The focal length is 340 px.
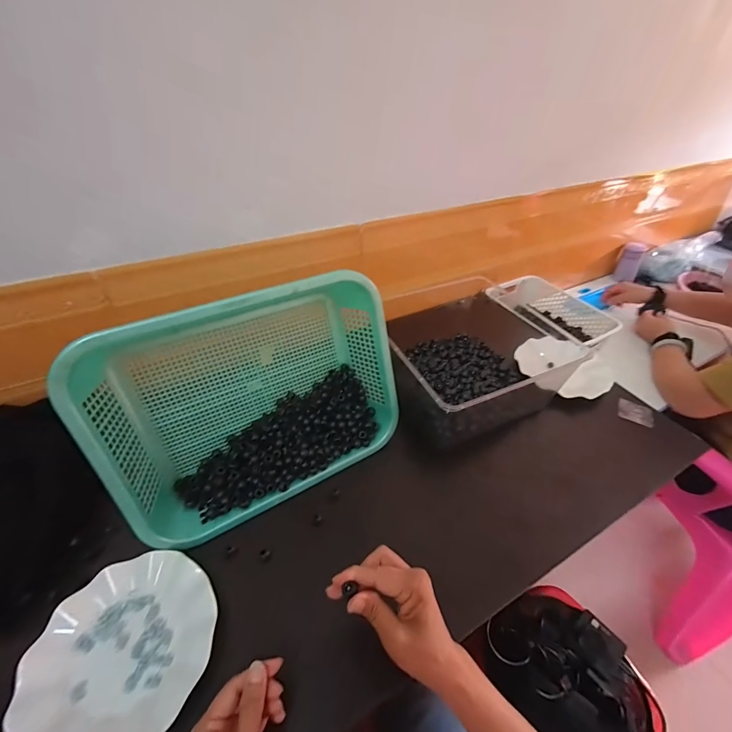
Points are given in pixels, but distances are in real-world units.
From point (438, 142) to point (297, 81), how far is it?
0.303 meters

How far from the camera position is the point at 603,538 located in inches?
43.27

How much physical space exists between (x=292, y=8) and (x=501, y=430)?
0.752 m

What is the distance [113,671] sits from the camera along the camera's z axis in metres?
0.370

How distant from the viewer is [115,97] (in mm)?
441

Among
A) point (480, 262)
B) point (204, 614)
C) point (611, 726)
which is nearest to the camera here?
point (204, 614)

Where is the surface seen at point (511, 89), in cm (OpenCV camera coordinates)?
(29.6, -56.0, 69.8)

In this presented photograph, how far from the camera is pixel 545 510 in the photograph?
51.2 cm

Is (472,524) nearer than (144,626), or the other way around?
(144,626)

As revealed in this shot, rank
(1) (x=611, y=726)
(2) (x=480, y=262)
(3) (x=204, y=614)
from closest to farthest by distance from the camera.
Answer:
(3) (x=204, y=614), (1) (x=611, y=726), (2) (x=480, y=262)

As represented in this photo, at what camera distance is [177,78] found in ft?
1.540

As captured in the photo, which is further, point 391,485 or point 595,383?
point 595,383

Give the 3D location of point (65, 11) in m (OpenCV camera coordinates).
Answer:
(-0.319, -0.376, 0.379)

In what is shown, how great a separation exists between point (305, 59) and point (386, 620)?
77.8cm

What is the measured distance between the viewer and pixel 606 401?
65.9 cm

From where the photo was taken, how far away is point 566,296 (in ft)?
3.194

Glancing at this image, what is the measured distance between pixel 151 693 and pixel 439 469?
17.10 inches

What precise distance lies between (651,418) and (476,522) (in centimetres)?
40.1

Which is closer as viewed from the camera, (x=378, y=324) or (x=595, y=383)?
(x=378, y=324)

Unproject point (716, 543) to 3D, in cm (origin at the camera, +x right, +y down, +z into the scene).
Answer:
(84.5, 42.7, 80.1)

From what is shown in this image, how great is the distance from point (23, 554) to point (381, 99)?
880 mm

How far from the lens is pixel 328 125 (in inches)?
24.73

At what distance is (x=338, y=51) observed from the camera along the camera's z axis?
1.910 feet
